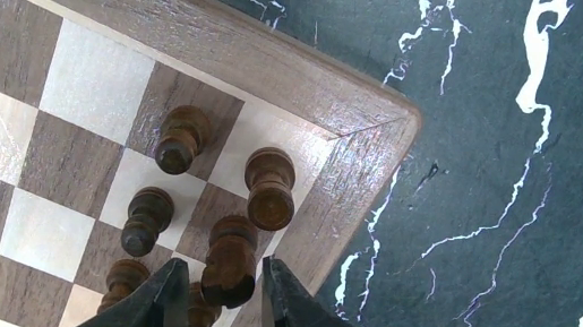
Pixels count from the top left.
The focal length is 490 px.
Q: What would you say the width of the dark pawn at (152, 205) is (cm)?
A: Best guess: 1.2 cm.
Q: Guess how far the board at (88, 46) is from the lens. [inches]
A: It's about 5.9 in away.
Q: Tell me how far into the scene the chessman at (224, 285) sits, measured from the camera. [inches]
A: 5.6 in or so.
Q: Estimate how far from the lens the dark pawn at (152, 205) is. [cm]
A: Approximately 16.3 cm.
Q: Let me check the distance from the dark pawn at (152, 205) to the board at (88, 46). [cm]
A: The distance is about 5.3 cm.
